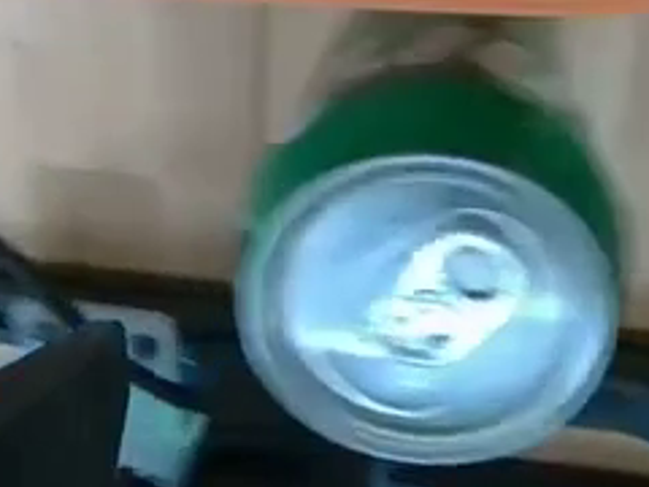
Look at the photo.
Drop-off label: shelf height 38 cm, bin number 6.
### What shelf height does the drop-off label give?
The label gives a shelf height of 38 cm.

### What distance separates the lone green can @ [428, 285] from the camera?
About 12.9 centimeters

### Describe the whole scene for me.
A green can with a shiny silver lid and a pull tab faces the camera, and the picture is quite blurry. Behind it is a pale beige surface, with dark shapes along the lower part of the view. A strip of orange runs along the top edge.

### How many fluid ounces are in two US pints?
Two US pints are 32 US fluid ounces.

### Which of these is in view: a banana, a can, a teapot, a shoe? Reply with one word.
Can

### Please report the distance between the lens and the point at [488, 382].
About 13.5 centimeters

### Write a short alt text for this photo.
A blurry close-up of the silver top of a green drink can.

